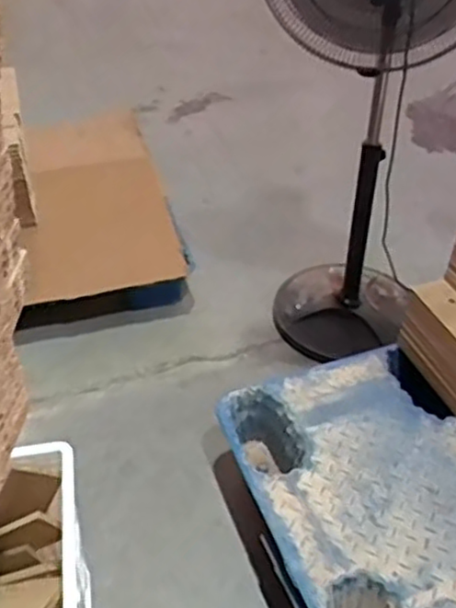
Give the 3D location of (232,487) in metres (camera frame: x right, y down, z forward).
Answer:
(0.010, 0.407, 1.574)

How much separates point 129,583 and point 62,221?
110.1cm

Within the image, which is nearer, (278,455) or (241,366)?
(278,455)

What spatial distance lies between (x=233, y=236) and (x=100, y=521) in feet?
3.43

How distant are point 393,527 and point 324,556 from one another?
150 millimetres

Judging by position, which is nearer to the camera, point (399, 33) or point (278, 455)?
point (399, 33)

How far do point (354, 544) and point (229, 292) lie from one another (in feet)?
2.69

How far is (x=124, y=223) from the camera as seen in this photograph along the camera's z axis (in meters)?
2.13

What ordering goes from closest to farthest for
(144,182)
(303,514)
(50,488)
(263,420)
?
(50,488), (303,514), (263,420), (144,182)

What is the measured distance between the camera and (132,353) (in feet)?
6.17

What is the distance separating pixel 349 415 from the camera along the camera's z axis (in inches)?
59.55

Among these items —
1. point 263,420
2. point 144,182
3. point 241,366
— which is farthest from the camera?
point 144,182

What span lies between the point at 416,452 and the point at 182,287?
0.80 meters

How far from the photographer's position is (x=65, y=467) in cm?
116.6

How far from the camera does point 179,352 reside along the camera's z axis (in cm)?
188.8

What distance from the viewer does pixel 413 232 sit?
6.792 ft

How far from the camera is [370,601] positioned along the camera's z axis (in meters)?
1.24

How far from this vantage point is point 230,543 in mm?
1508

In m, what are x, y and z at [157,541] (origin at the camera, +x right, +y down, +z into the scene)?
(-0.146, 0.492, 1.486)

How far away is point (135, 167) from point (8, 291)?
60.13 inches

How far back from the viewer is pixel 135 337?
74.27 inches

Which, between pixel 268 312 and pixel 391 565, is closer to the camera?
pixel 391 565

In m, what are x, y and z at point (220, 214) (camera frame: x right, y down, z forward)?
(-0.025, -0.286, 2.217)
